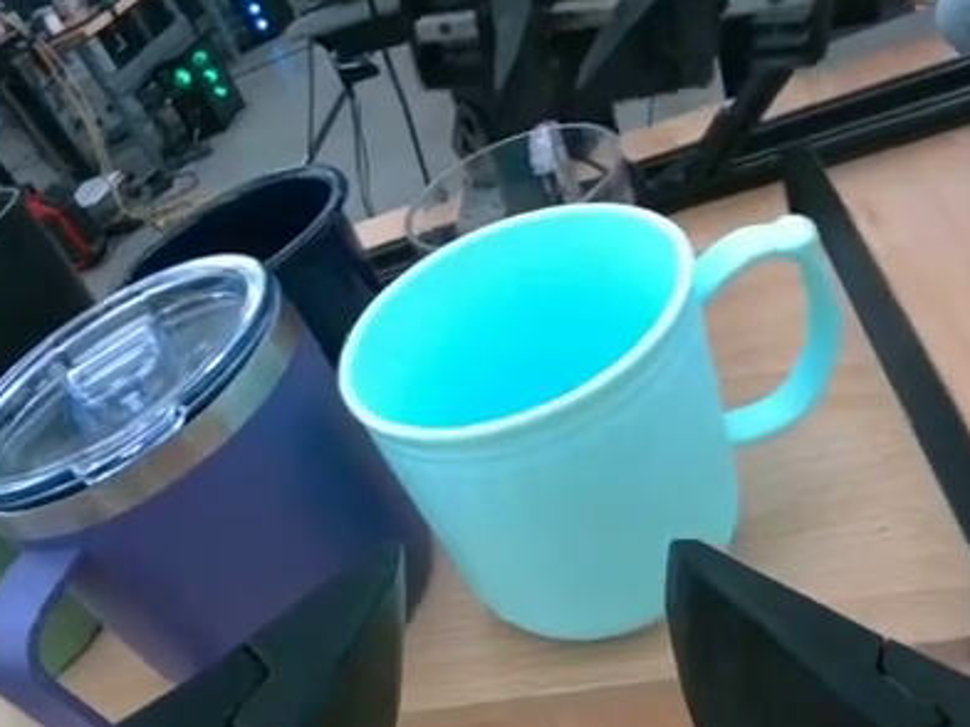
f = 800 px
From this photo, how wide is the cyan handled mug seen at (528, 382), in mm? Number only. 111
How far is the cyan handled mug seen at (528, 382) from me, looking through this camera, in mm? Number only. 229
